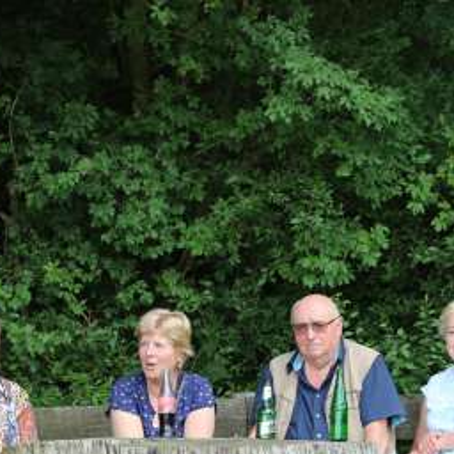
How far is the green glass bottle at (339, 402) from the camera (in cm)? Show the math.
Endpoints: (339, 363), (337, 441)
Actual size ≈ 32.0 cm
Size in the image = √((339 − 337)² + (441 − 363)²) = 78 px
Focal length ≈ 1370 px
Depth = focal length × actual size / size in the image = 1370 × 32.0 / 78 = 562.1 cm
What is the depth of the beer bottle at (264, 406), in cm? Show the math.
Endpoints: (267, 381), (266, 439)
Actual size ≈ 24.5 cm
Size in the image = √((267 − 266)² + (439 − 381)²) = 58 px
Depth = focal length × actual size / size in the image = 1370 × 24.5 / 58 = 578.7 cm
